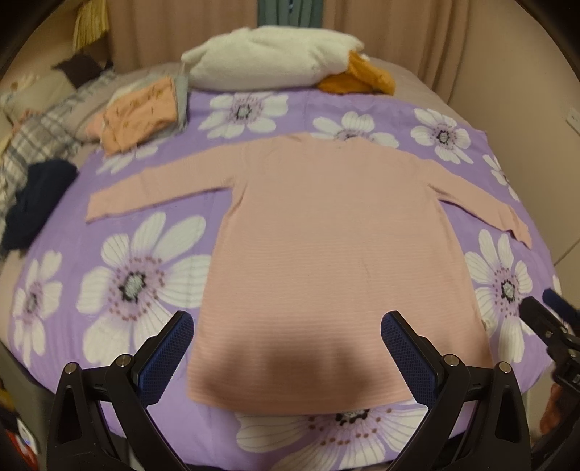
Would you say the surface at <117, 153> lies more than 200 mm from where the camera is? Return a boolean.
True
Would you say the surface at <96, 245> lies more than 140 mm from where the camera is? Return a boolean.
True
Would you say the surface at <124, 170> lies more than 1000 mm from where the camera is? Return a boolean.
False
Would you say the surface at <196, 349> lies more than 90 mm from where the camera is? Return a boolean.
True
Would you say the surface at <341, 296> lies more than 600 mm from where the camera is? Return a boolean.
False
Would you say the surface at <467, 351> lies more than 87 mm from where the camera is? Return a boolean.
True
